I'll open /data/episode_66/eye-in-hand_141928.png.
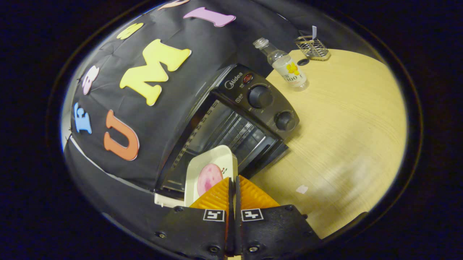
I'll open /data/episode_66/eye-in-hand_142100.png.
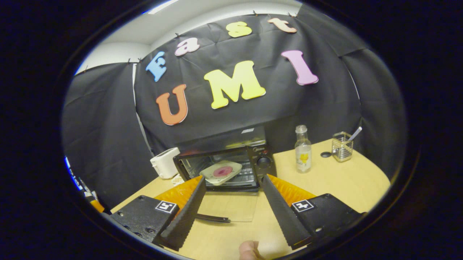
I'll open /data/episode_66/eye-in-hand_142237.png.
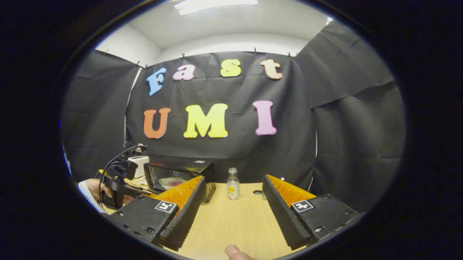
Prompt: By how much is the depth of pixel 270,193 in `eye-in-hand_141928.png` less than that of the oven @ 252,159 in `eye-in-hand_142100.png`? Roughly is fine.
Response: 11cm

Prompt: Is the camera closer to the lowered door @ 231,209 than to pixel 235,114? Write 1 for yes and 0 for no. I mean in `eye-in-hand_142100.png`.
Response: 1

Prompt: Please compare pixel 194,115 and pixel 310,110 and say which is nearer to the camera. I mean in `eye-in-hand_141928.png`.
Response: pixel 194,115

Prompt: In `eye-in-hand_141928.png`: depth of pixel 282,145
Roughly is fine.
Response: about 22cm

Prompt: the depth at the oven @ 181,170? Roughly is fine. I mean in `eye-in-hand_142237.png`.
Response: about 45cm

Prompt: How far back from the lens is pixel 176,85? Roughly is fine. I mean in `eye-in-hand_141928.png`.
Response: about 45cm

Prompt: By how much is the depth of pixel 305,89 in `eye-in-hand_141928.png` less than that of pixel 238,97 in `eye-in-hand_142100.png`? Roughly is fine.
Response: 42cm

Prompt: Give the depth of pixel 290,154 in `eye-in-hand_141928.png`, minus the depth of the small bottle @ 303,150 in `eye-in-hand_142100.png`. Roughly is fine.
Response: -12cm

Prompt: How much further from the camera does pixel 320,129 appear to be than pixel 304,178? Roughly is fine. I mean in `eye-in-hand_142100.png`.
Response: about 27cm

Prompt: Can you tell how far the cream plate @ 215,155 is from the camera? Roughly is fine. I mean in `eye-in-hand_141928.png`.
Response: about 20cm

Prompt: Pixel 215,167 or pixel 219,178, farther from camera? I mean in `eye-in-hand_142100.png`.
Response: pixel 215,167

